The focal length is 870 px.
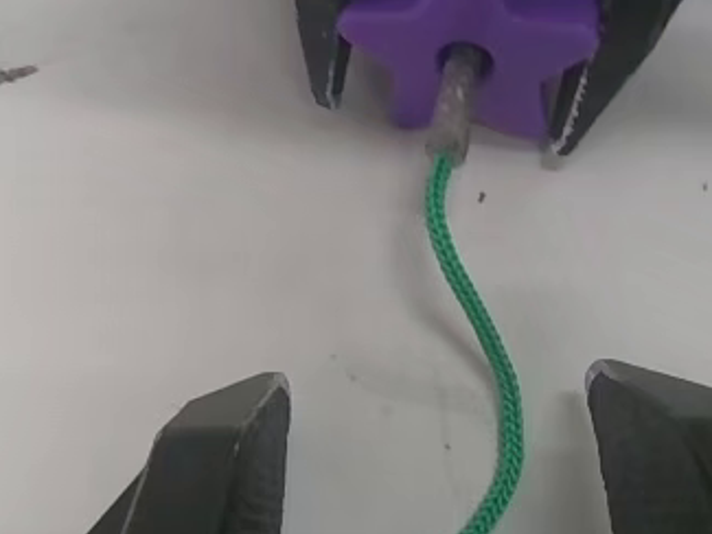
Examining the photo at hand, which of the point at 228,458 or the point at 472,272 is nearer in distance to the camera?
the point at 228,458

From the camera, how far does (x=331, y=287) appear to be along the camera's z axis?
0.362ft

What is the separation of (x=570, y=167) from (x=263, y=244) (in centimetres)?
4.5

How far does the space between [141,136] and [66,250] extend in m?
0.02

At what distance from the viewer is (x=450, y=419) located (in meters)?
0.10

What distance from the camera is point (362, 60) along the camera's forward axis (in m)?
0.13

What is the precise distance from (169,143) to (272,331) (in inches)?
1.29

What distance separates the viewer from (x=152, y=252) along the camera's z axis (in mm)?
112

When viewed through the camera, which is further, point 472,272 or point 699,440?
point 472,272

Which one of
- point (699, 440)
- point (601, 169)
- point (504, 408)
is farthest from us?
point (601, 169)

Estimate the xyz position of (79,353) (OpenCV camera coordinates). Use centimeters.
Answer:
(-3.3, 1.1, 10.4)

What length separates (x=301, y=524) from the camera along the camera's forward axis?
3.73 inches

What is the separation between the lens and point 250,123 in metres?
0.12

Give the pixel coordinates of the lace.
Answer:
[511, 432]

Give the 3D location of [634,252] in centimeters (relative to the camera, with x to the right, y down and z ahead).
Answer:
(3.7, -0.2, 11.6)

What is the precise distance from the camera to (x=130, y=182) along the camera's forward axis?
4.63 inches

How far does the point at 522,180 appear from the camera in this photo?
0.397ft

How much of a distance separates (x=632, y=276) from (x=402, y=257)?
0.100 feet
